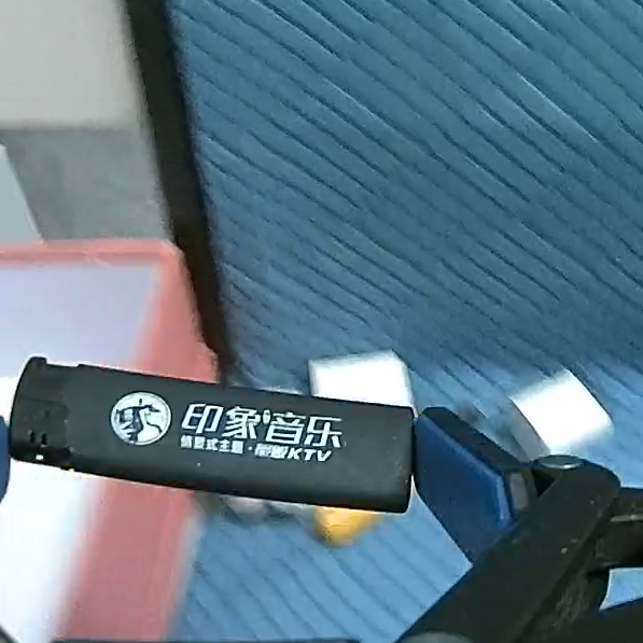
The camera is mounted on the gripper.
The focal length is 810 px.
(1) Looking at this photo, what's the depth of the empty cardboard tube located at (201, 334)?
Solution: Not visible
